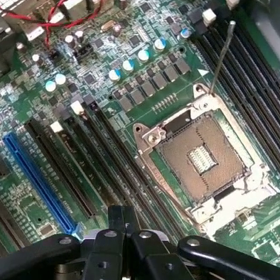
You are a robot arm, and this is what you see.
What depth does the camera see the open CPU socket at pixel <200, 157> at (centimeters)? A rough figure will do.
Approximately 22 centimeters.
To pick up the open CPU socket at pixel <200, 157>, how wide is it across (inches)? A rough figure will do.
Approximately 3 inches.
